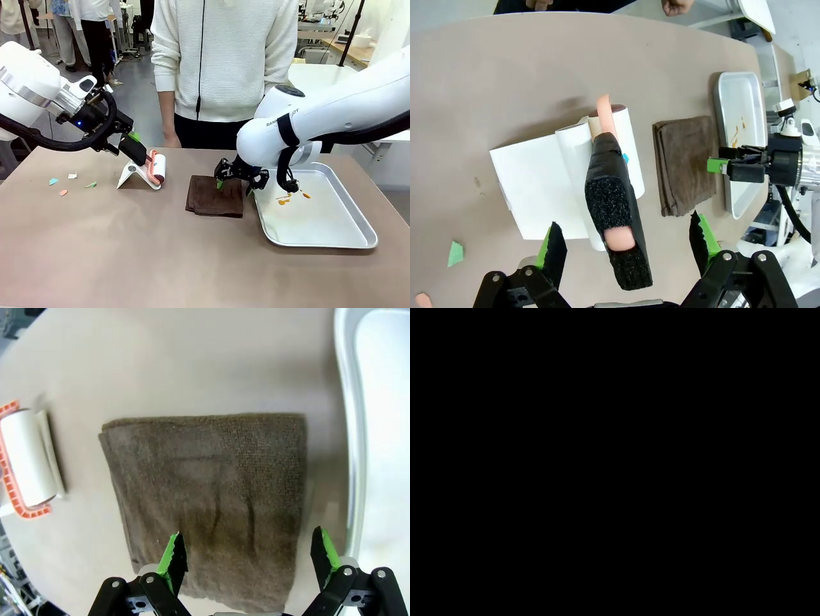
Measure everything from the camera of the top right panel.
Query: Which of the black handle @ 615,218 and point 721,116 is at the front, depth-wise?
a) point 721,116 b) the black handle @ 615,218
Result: b) the black handle @ 615,218
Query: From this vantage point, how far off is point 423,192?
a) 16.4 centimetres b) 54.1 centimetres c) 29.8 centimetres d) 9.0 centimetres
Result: a) 16.4 centimetres
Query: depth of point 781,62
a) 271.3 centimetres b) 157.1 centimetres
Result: b) 157.1 centimetres
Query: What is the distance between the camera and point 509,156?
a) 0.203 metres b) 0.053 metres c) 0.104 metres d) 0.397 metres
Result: a) 0.203 metres
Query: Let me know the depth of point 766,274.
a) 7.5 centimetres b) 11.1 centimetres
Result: a) 7.5 centimetres
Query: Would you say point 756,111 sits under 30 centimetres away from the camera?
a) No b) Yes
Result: a) No
